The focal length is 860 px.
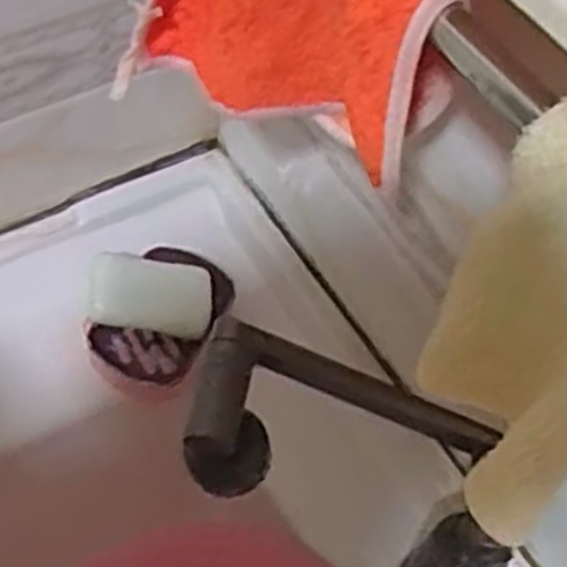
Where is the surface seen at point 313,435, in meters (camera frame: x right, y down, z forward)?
(0.023, 0.121, 0.700)

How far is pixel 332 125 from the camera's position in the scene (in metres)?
0.495

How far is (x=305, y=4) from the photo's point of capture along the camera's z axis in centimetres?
42.8

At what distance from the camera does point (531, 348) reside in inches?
14.46

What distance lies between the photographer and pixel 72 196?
762mm

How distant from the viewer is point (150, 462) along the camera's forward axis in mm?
686

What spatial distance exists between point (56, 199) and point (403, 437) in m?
0.360

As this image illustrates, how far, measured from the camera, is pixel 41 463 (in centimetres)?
68.4

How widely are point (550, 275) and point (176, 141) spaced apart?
0.507 meters

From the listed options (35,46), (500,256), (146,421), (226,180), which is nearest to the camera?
(500,256)

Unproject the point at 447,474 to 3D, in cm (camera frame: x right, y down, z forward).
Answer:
(12.3, 14.5, 67.6)

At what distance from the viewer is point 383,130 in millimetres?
397

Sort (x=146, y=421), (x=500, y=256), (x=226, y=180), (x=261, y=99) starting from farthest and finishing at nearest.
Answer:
(x=226, y=180), (x=146, y=421), (x=261, y=99), (x=500, y=256)

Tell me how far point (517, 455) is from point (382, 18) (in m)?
0.186

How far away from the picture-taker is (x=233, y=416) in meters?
0.470

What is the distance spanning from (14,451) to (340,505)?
0.872ft

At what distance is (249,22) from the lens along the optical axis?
44.4cm

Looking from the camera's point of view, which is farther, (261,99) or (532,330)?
(261,99)

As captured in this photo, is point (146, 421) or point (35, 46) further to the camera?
point (146, 421)

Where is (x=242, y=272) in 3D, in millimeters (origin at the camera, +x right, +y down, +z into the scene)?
(-36, -9, 752)

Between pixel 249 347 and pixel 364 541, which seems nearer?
pixel 249 347

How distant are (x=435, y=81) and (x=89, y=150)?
0.378m

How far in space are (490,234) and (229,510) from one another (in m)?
0.393
